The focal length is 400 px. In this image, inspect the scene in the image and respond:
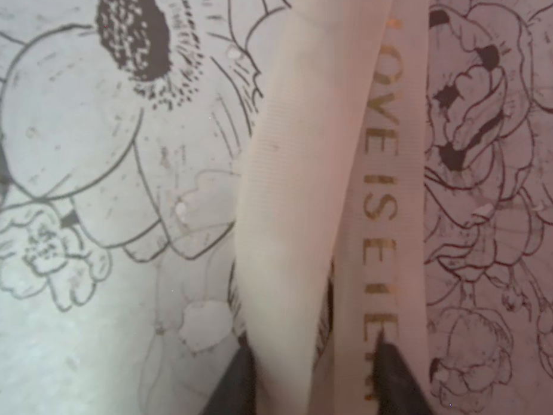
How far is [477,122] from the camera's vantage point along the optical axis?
0.106 metres

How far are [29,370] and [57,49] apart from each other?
0.065 meters

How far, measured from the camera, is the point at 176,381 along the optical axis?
104 mm

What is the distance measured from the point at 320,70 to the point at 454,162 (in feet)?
0.146

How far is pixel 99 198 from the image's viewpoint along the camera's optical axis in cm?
9.5

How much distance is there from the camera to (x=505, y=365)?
0.119 meters

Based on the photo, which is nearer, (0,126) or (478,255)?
(0,126)

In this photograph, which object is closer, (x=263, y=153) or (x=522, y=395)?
(x=263, y=153)

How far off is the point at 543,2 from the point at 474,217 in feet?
0.205

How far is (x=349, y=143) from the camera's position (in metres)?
0.100

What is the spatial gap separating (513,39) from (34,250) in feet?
0.429

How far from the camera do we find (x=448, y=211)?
109mm

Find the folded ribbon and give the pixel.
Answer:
[327,103]

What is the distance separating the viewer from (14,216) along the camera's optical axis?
0.304 ft

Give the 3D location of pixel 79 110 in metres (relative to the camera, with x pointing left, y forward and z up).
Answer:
(0.043, 0.091, 0.020)

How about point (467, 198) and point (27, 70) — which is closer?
point (27, 70)

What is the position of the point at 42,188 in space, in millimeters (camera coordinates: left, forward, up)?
(50, 93, 5)

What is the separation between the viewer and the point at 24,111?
90 mm
